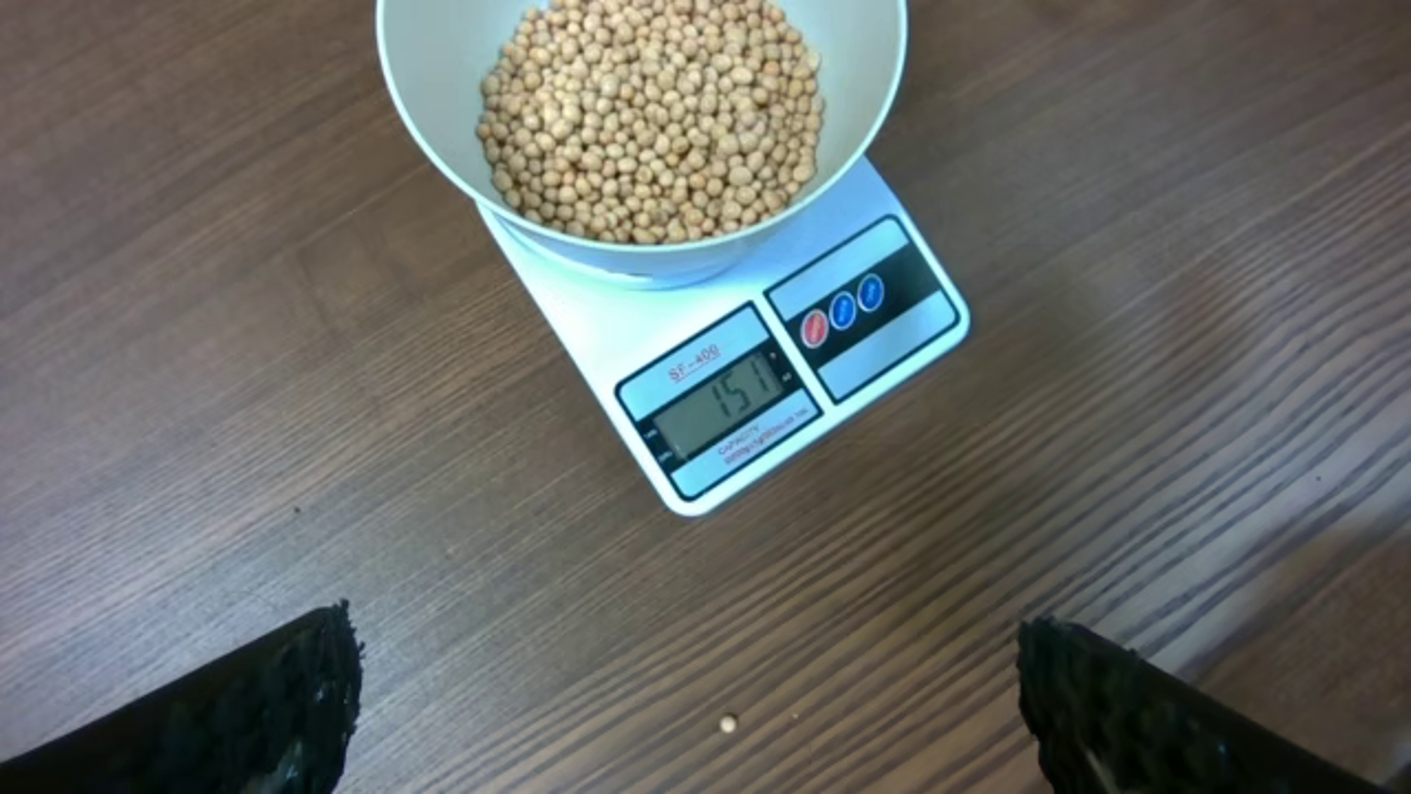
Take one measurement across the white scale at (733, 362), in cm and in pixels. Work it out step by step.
Physical span ~ 15.0 cm
Opposite edges: (582, 371), (881, 179)
Apparent span = sqrt((881 - 582)**2 + (371 - 179)**2) = 355 px
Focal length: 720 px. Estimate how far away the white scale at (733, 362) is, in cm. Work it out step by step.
Distance from the camera = focal length * physical span / apparent span = 720 * 15.0 / 355 = 30.4 cm
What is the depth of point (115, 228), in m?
0.309
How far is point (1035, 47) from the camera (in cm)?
34.7
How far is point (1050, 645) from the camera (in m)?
0.096
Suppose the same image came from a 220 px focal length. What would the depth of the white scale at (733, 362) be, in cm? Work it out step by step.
Distance from the camera = focal length * physical span / apparent span = 220 * 15.0 / 355 = 9.3 cm
